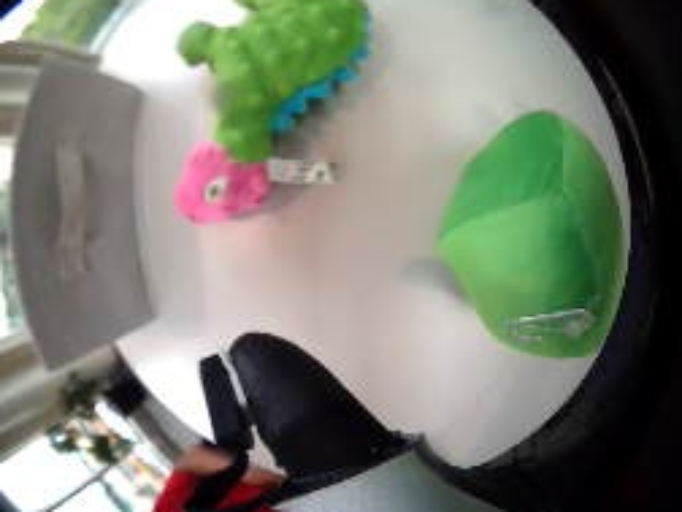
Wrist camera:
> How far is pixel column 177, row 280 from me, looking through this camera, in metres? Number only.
0.173
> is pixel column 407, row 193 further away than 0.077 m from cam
yes
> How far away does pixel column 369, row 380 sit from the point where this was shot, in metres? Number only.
0.183
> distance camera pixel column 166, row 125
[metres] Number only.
0.141
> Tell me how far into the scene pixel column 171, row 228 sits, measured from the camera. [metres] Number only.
0.162
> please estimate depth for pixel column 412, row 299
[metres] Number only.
0.166
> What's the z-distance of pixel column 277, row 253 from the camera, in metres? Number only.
0.163
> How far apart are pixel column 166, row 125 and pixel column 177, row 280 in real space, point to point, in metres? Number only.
0.175
